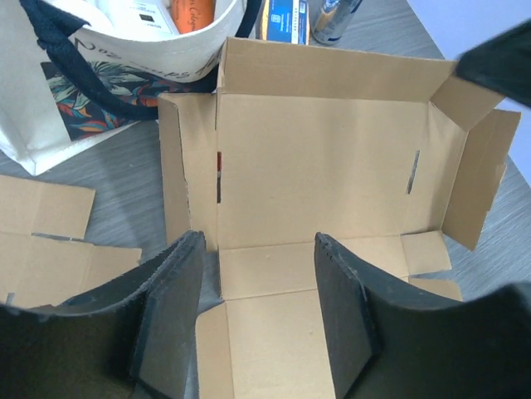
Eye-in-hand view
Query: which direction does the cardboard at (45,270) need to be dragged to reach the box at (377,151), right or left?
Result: right
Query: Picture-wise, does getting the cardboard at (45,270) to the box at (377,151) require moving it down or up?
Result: up
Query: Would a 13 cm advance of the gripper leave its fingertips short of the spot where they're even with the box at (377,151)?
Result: Yes
